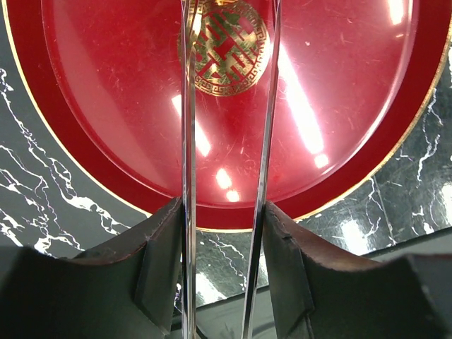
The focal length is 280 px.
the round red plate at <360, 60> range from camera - 0.207 metres
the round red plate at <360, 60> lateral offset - right 0.102 metres
